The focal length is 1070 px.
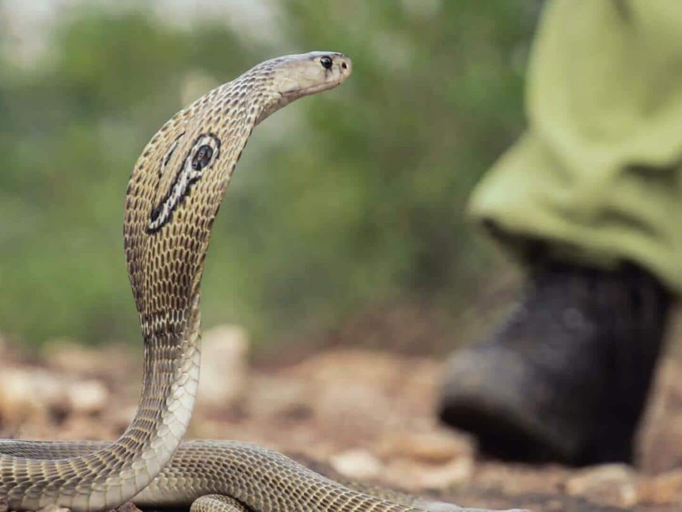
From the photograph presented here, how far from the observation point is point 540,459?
12.3 feet

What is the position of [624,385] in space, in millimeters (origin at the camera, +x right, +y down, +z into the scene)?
(1025, 468, 3859)

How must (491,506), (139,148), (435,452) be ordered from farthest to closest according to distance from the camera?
(139,148) > (435,452) > (491,506)

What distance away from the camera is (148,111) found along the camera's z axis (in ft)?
23.7

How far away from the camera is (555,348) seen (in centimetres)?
378

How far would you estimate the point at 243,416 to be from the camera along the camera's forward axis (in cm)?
448

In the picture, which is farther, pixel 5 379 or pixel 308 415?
pixel 308 415

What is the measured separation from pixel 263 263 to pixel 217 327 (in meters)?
0.51

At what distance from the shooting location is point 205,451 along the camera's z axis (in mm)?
2279

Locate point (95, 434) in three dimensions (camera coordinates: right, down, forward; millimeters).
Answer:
(-718, 521, 3118)

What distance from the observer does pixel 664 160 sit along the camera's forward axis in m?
3.64

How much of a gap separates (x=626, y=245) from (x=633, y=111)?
0.49 metres

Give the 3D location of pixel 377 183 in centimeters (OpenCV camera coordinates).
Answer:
(21, -42, 623)

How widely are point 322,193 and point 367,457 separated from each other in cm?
294

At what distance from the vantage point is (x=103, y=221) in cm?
667

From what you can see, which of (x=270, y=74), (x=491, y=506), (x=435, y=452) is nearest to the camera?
(x=270, y=74)

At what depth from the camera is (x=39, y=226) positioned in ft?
22.7

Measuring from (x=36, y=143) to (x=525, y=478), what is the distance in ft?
16.7

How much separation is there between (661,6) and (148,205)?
7.75 ft

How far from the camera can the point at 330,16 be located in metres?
6.07

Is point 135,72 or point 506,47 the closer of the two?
point 506,47

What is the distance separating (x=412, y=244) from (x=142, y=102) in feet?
7.19
